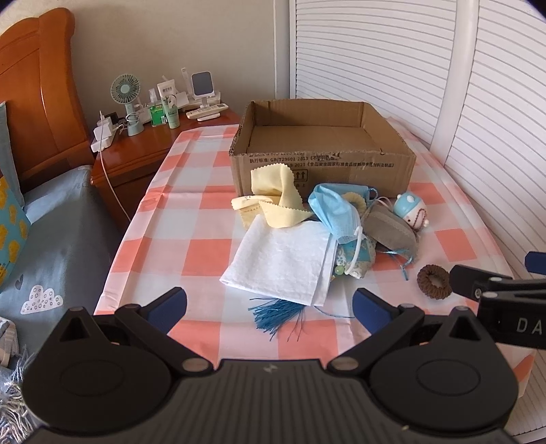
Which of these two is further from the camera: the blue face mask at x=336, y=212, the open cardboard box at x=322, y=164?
the open cardboard box
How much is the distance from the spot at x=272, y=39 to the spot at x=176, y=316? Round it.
1.12 m
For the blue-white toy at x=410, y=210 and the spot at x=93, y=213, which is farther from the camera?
the spot at x=93, y=213
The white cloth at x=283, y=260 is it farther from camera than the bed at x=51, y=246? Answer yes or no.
no
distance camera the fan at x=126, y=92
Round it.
0.63 m
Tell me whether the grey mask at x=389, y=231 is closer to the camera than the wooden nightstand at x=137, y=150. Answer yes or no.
yes
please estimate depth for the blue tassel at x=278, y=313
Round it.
0.24 m
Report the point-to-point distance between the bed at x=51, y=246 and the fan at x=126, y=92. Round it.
0.52 m
